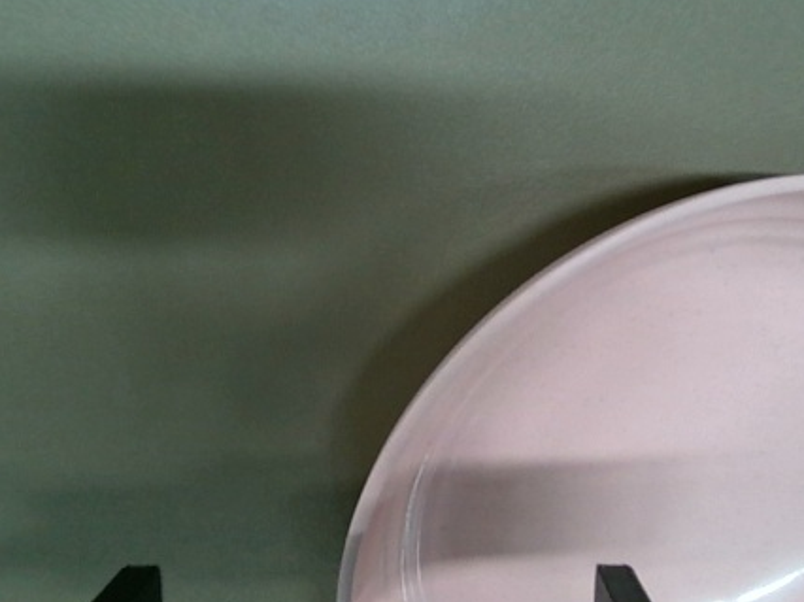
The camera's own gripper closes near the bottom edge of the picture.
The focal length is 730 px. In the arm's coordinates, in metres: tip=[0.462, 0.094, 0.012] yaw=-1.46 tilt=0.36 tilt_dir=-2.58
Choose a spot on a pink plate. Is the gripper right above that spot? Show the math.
Pink plate: pixel (723, 450)
Where the gripper would land: (379, 572)
Gap right in the picture ≈ 0.092 m
Gap up in the picture ≈ 0.012 m
Picture right, in the arm's axes = (cos(yaw), sin(yaw)) = (cos(-1.46), sin(-1.46)) = (0.111, -0.994)
Picture up, in the arm's axes = (-sin(yaw), cos(yaw)) = (0.994, 0.111)
Move = gap right * picture right + gap up * picture up = 0.092 * (0.111, -0.994) + 0.012 * (0.994, 0.111) = (0.022, -0.090) m
Goal = tip + move = (0.462, 0.094) + (0.022, -0.090) = (0.484, 0.004) m
Length of the move = sqrt(0.022^2 + (-0.090)^2) = 0.093 m
Lined up (within 0.02 m)? 0.093 >= 0.02, so no
